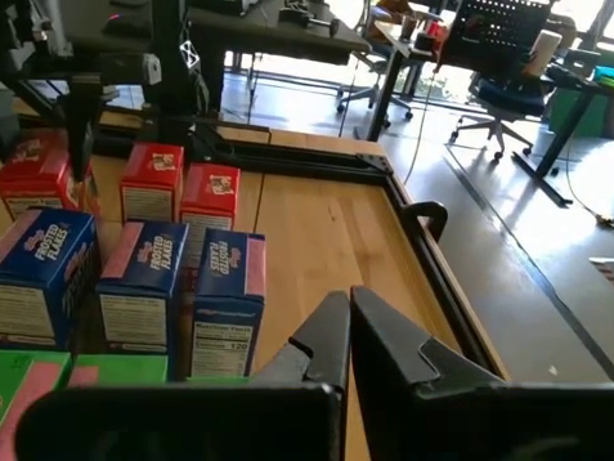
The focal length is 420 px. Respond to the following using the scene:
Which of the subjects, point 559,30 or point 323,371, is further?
point 559,30

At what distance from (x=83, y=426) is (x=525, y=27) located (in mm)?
2711

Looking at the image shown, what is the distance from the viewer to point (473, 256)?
2.189 m

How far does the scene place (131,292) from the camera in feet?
0.796

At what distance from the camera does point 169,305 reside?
25.0 cm

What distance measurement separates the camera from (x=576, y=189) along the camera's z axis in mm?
3171

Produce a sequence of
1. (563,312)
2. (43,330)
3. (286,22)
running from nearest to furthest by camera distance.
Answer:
(43,330), (286,22), (563,312)

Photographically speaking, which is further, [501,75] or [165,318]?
[501,75]

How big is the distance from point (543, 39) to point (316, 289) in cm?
245.5

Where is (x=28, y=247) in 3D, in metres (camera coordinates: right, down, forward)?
(-0.167, 0.010, 0.250)

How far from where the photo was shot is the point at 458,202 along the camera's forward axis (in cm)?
266.2

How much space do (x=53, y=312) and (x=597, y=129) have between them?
204.87 inches

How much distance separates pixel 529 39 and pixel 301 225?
229.0cm

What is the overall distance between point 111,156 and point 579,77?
2.762 meters

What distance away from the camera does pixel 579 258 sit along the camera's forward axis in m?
2.385

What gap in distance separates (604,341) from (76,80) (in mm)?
2229

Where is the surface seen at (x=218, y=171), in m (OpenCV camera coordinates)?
(-0.077, -0.051, 0.364)

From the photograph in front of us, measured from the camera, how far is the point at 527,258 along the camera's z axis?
228.0cm

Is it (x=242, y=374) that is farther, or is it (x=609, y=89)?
(x=609, y=89)

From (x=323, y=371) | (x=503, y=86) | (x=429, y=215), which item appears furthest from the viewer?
(x=503, y=86)

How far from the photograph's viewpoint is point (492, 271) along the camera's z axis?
6.968 ft

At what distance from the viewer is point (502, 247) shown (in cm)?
231.8

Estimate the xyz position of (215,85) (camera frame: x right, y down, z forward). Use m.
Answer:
(-0.222, -0.352, 1.018)
